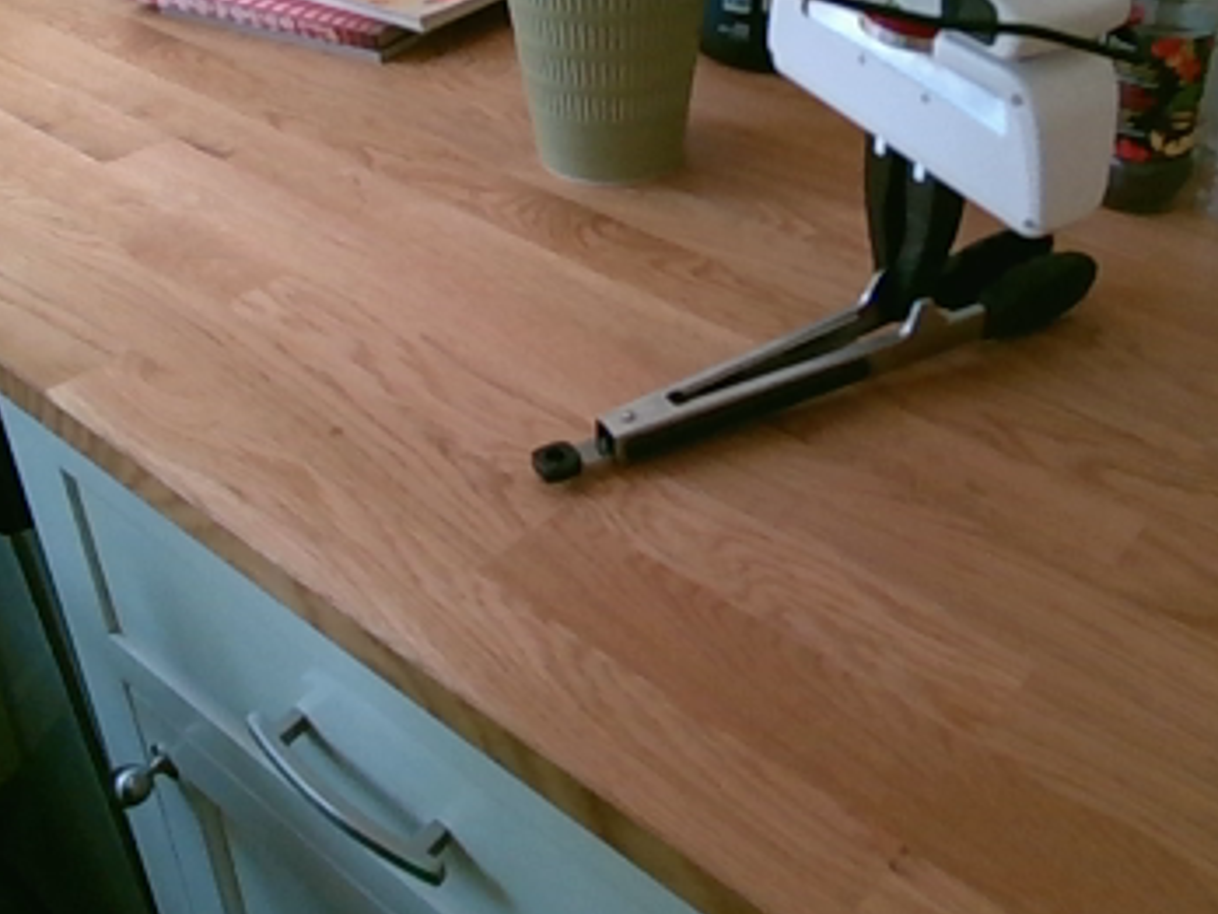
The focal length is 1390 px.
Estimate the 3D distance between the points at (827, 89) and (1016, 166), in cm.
13.0
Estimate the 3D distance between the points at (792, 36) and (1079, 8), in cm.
17.8
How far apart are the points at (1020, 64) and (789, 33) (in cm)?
16.8
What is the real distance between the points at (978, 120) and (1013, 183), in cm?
3.1
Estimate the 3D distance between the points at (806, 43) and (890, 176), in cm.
7.7
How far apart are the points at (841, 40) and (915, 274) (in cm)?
11.8
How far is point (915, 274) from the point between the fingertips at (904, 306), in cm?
3.4
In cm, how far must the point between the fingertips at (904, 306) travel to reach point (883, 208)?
5.9
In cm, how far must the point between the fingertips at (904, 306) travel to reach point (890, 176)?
7.7
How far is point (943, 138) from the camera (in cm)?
59.9
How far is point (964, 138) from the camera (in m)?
0.59
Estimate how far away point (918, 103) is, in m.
0.61
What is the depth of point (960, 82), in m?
0.58
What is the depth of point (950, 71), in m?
0.59
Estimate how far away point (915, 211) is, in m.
0.65
